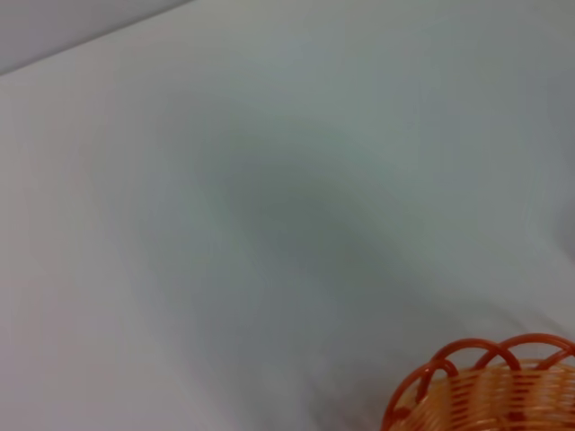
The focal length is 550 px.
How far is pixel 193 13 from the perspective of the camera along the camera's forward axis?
364 mm

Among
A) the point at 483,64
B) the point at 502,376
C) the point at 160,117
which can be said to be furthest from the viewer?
the point at 483,64

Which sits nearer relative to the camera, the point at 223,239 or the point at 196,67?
the point at 223,239

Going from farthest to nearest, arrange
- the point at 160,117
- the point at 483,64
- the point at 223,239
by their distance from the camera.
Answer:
the point at 483,64 > the point at 160,117 > the point at 223,239

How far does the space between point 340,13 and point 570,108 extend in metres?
0.166

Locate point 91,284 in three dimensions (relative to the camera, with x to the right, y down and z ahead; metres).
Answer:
(-0.087, 0.030, 0.253)

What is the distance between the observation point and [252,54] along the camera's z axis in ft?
1.154

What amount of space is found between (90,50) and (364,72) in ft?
0.560

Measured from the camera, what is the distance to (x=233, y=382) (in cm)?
23.7

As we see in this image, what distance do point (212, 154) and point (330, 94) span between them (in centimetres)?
8.9

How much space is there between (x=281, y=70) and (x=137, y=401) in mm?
216

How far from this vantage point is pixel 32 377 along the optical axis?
0.228m

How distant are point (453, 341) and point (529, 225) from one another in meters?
0.090

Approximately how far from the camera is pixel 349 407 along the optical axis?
23.7 centimetres

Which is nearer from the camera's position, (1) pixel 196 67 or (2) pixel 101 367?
(2) pixel 101 367

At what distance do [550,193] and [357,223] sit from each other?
0.121m

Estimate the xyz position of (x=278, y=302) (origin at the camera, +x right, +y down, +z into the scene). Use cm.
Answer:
(-0.2, 4.0, 26.0)

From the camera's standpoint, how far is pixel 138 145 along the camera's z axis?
300 mm

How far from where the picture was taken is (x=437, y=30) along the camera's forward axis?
39.2 centimetres

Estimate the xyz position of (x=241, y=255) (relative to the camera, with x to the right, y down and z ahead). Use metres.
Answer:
(-0.020, 0.019, 0.271)

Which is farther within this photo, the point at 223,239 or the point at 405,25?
the point at 405,25

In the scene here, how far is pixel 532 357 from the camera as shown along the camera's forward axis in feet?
0.850

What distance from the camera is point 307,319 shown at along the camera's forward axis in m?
0.257
